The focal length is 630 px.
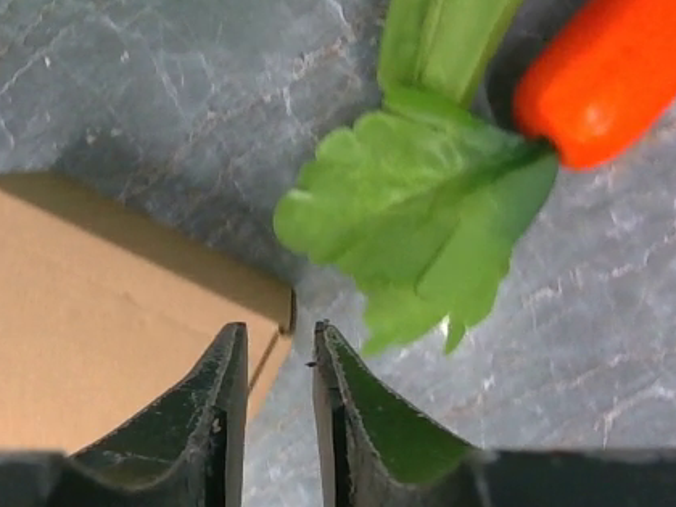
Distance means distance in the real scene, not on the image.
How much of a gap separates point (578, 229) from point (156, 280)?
0.17m

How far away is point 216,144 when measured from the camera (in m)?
0.24

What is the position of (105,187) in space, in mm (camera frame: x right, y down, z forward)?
(-93, -26, 245)

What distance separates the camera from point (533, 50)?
0.24 metres

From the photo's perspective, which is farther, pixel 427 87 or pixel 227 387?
pixel 427 87

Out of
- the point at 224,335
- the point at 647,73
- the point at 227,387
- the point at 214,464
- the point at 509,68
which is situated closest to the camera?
the point at 214,464

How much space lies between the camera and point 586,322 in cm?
26.5

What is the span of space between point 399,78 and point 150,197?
107 mm

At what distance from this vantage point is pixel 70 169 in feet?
0.80

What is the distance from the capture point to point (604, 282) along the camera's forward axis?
0.858 ft

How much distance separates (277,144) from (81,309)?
0.322 ft

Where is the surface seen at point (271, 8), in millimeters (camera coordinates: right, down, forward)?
(-25, -91, 234)

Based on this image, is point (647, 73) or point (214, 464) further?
point (647, 73)

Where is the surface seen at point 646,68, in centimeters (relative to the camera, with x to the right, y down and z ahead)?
(9.7, -5.8, 20.6)

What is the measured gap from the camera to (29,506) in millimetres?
32

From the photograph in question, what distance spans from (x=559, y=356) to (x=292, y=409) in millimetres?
114

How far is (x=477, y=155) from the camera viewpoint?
0.714 ft

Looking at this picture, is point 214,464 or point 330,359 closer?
point 214,464

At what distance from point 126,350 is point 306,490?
0.396 ft

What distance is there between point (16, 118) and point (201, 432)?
0.665 ft

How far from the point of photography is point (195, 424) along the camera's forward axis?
0.287 feet

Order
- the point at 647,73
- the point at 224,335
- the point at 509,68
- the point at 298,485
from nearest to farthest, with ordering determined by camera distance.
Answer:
the point at 224,335, the point at 647,73, the point at 509,68, the point at 298,485

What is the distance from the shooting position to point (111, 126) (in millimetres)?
240
